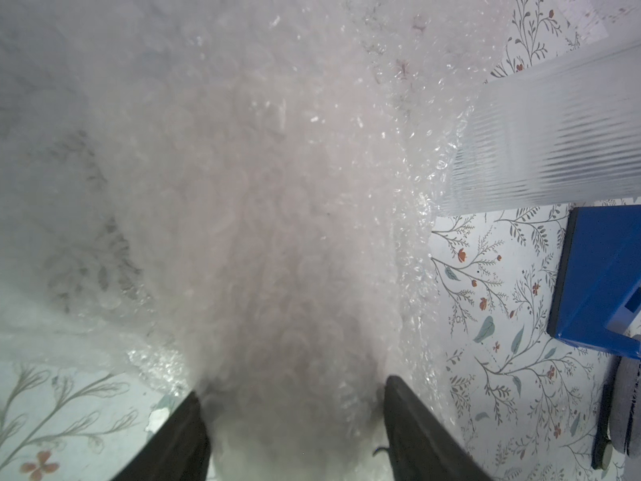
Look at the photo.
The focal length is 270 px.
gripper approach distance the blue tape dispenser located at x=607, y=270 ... 17.8 cm.
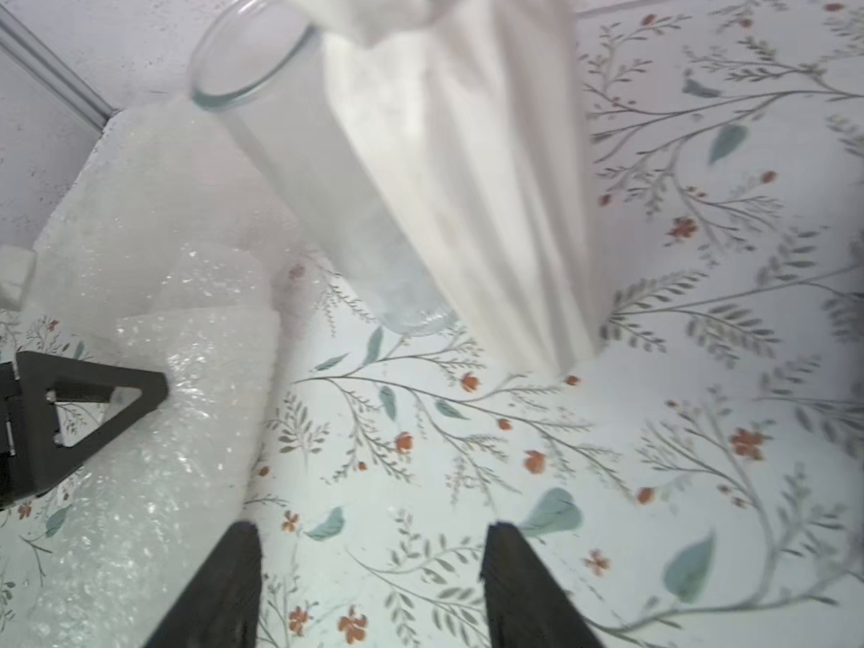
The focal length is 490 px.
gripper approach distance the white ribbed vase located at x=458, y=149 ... 7.7 cm.
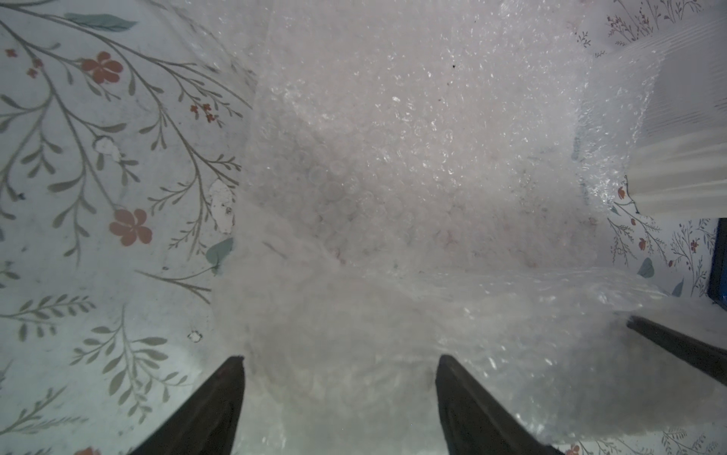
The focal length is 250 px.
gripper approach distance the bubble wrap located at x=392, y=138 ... 10.9 cm.
